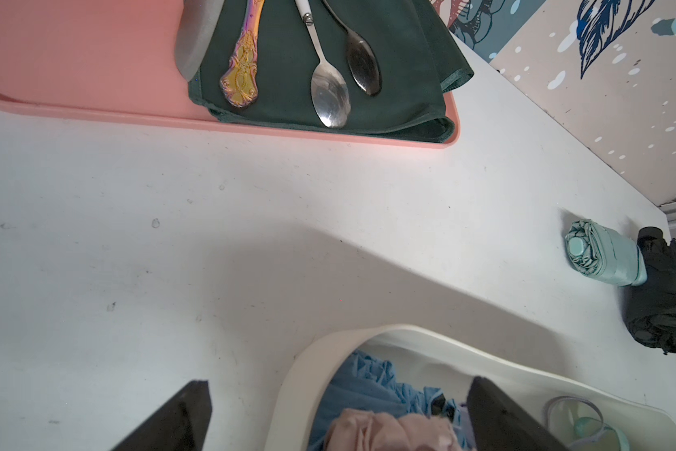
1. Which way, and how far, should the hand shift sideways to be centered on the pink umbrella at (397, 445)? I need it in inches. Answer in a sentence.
The left/right gap between the gripper fingers and the pink umbrella at (397, 445) measures 0.8 inches right.
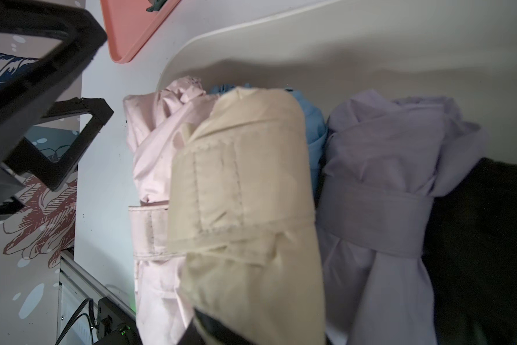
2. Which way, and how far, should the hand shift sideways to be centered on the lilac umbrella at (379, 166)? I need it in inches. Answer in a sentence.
The left/right gap between the gripper fingers and the lilac umbrella at (379, 166) measures 2.5 inches right.
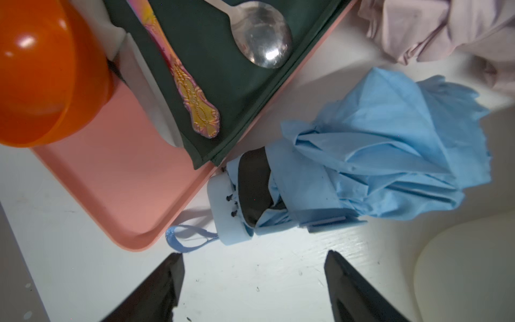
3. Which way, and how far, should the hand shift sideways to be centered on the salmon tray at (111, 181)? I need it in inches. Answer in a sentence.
The left/right gap between the gripper fingers and the salmon tray at (111, 181) measures 5.8 inches left.
